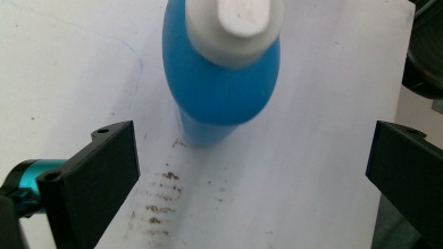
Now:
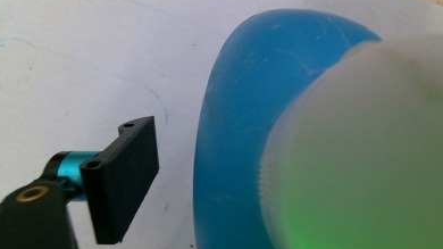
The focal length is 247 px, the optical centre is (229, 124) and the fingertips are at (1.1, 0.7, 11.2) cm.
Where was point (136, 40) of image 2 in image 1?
[111, 2]
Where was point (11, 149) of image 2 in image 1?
[10, 94]
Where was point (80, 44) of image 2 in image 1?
[60, 5]
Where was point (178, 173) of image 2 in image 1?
[154, 109]
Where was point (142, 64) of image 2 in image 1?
[117, 22]
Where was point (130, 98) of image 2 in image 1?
[109, 51]
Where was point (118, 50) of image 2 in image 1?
[96, 10]
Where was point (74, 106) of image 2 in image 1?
[61, 58]
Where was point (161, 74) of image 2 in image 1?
[135, 31]
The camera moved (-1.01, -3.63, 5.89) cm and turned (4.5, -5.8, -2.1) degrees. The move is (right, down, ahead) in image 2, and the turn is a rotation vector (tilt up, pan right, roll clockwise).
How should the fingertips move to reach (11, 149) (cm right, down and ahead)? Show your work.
In image 1: (10, 94)
Lens distortion: small
Corrected for the turn = (10, 94) rotated by (-4.5, 5.8, 2.1) degrees = (53, 108)
Disparity in x = 53 - 11 = 42 px
Pixels from centre = 53 - 229 = -176 px
Depth = (focal length × move right - pixels from centre × move ahead) / disparity = (247 × (-1.01) - (-176) × 5.89) / 42 = (-249.47 - (-1036.64)) / 42 = 787.17 / 42 = 18.7 cm
Right of the camera ≈ -16.7 cm
Down from the camera ≈ 1.9 cm
Offset = (right, down, depth) - fingertips = (-16.7, 1.9, 18.7) - (1.1, 0.7, 11.2) = (-17.8, 1.2, 7.5) cm
Would closing now pinch that exact spot? no
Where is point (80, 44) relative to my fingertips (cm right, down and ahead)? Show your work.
In image 1: (60, 5)
Lens distortion: small
Corrected for the turn = (60, 5) rotated by (-4.5, 5.8, 2.1) degrees = (103, 29)
Disparity in x = 103 - 80 = 23 px
Pixels from centre = 103 - 229 = -126 px
Depth = (focal length × move right - pixels from centre × move ahead) / disparity = (247 × (-1.01) - (-126) × 5.89) / 23 = (-249.47 - (-742.14)) / 23 = 492.67 / 23 = 21.4 cm
Right of the camera ≈ -13.1 cm
Down from the camera ≈ -7.0 cm
Offset = (right, down, depth) - fingertips = (-13.1, -7.0, 21.4) - (1.1, 0.7, 11.2) = (-14.2, -7.7, 10.2) cm
Would closing now pinch that exact spot? no
